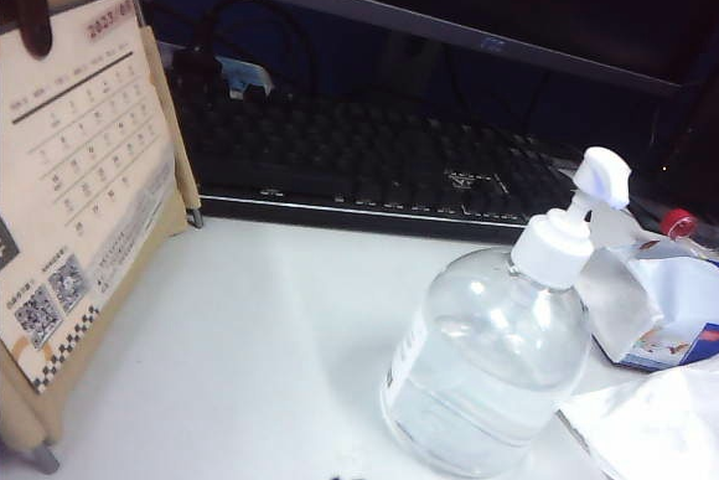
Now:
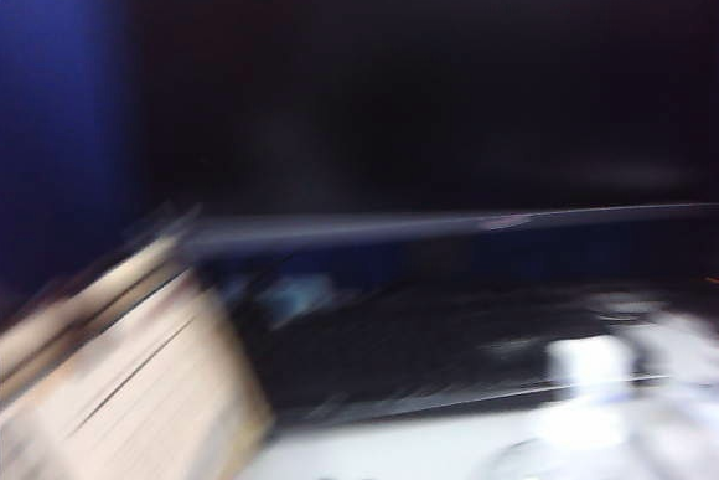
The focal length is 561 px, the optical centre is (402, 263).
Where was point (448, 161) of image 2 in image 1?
out of view
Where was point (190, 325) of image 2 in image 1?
[127, 60]
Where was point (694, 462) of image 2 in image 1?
[610, 308]
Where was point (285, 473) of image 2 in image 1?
[216, 255]
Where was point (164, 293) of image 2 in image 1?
[99, 7]
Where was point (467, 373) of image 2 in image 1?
[414, 195]
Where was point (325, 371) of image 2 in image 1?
[267, 161]
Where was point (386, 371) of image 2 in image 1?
[332, 175]
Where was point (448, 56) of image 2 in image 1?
out of view
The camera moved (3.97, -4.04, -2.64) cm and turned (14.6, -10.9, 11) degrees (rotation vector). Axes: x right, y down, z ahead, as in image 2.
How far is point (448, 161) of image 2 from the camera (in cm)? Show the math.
In image 1: out of view, so can't triangulate
Estimated depth: about 48.2 cm
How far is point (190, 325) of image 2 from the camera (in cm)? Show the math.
In image 1: (127, 60)
Lens distortion: small
With the camera's turn undone = (127, 60) rotated by (-14.6, 10.9, -11) degrees = (242, 259)
Disparity in y = 259 - 325 = -66 px
Pixels from centre = 259 - 263 = -4 px
Depth = (focal length * move down - pixels from centre * move ahead) / disparity = (561 * (-4.04) - (-4) * (-2.64)) / (-66) = (-2266.44 - 10.56) / (-66) = -2277 / (-66) = 34.5 cm
